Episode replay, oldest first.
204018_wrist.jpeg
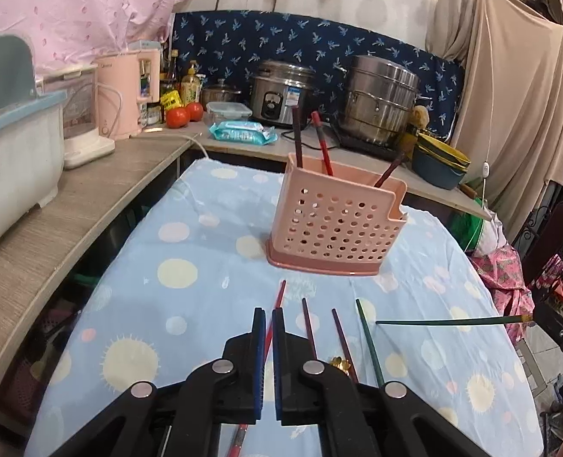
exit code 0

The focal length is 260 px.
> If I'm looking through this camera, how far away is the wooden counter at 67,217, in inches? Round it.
The wooden counter at 67,217 is at a depth of 12 inches.
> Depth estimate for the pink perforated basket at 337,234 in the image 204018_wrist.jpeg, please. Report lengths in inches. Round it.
In camera coordinates, the pink perforated basket at 337,234 in the image 204018_wrist.jpeg has a depth of 14 inches.
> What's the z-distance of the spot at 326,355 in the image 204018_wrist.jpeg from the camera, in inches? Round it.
The camera sees the spot at 326,355 in the image 204018_wrist.jpeg at a depth of 11 inches.
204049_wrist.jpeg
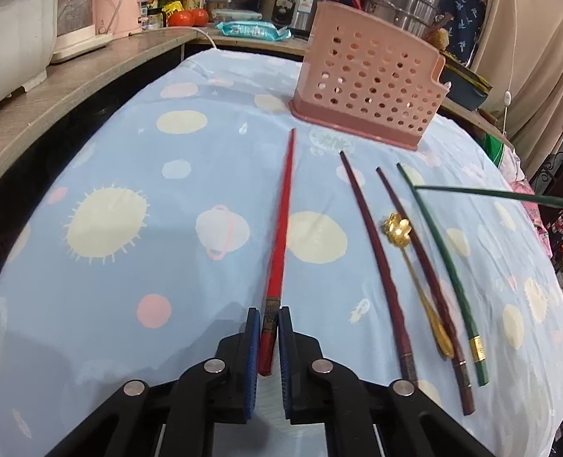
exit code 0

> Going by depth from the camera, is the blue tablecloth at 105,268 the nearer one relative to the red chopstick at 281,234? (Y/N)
Y
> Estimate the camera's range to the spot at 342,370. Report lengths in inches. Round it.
Along the camera's viewing axis, the spot at 342,370 is 3 inches out.
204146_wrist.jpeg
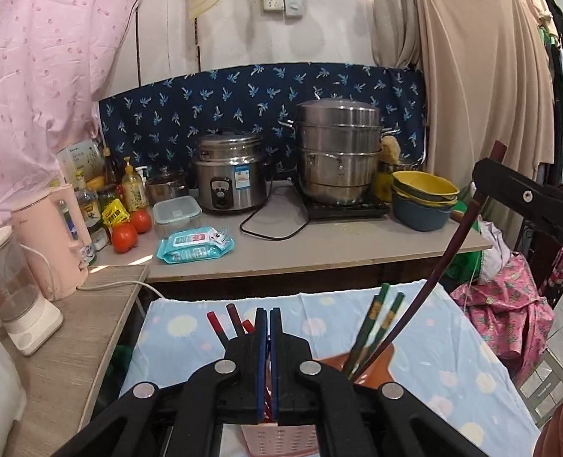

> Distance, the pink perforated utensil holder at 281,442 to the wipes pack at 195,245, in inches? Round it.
Measured point to point, the pink perforated utensil holder at 281,442 and the wipes pack at 195,245 are 20 inches apart.
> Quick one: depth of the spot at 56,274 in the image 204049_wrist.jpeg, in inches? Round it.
The depth of the spot at 56,274 in the image 204049_wrist.jpeg is 5 inches.
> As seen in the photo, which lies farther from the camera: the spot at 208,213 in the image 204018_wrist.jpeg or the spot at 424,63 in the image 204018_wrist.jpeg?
Between the spot at 424,63 in the image 204018_wrist.jpeg and the spot at 208,213 in the image 204018_wrist.jpeg, the one that lies farther from the camera is the spot at 424,63 in the image 204018_wrist.jpeg.
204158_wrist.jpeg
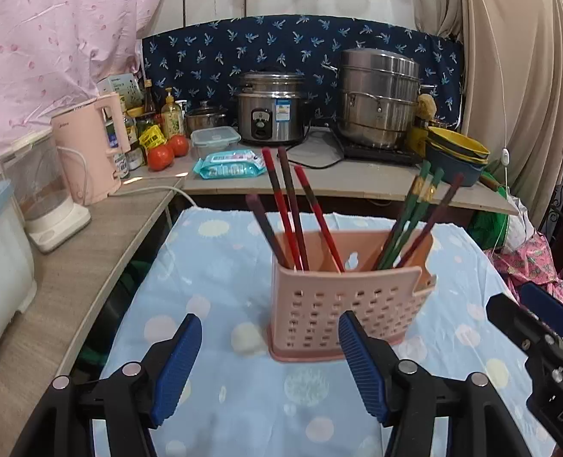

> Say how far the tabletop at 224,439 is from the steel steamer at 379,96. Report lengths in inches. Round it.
The distance separating the tabletop at 224,439 and the steel steamer at 379,96 is roughly 34 inches.
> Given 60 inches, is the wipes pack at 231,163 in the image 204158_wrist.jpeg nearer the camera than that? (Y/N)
Y
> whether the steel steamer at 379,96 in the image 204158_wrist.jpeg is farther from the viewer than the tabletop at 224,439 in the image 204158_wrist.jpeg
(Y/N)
Y
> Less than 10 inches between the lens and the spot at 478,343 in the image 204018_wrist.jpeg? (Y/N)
N
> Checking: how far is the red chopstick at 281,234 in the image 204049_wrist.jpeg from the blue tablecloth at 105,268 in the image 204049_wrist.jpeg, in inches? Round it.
Measured in 3D, the distance from the red chopstick at 281,234 in the image 204049_wrist.jpeg to the blue tablecloth at 105,268 in the image 204049_wrist.jpeg is 5 inches.
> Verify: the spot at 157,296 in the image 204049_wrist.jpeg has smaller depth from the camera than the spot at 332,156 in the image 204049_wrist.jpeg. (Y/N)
Y
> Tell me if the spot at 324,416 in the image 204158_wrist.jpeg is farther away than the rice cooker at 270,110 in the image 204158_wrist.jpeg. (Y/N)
N
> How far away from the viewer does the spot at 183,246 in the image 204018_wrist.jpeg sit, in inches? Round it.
The camera sees the spot at 183,246 in the image 204018_wrist.jpeg at a depth of 14 inches.
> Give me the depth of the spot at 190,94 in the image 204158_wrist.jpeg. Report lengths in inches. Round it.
The picture puts the spot at 190,94 in the image 204158_wrist.jpeg at a depth of 41 inches.
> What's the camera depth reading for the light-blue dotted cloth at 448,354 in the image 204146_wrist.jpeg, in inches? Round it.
Relative to the camera, the light-blue dotted cloth at 448,354 in the image 204146_wrist.jpeg sits at a depth of 15 inches.
